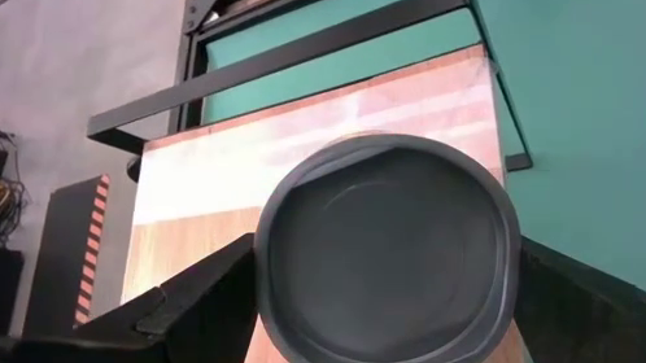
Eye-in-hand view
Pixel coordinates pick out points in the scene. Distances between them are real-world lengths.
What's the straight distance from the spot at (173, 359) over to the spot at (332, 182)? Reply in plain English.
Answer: I get 4.9 centimeters.
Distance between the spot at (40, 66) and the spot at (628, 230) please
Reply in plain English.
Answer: Close to 330.1 centimeters.
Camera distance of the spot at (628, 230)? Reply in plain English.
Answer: Depth: 23.1 centimeters.
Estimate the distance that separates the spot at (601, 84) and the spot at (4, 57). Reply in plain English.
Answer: Estimated: 386.5 centimeters.
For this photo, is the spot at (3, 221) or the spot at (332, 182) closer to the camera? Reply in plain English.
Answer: The spot at (332, 182) is nearer the lens.
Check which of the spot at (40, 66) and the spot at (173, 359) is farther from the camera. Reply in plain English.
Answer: The spot at (40, 66), by depth.
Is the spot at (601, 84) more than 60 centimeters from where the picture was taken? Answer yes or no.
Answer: No.
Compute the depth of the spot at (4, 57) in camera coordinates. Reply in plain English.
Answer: About 311.8 centimeters.
